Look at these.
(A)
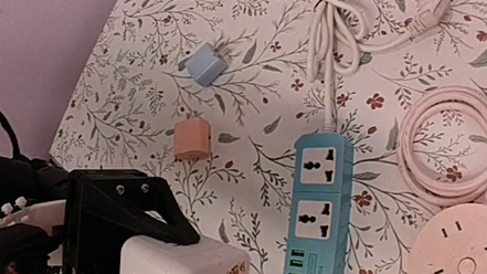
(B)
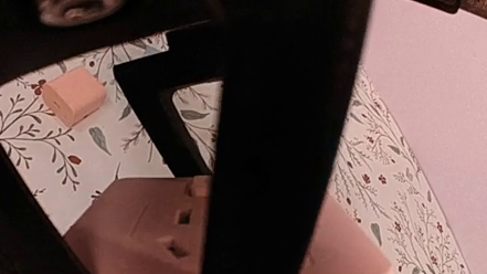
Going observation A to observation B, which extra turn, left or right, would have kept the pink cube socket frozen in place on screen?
left
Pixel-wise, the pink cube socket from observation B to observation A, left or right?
right
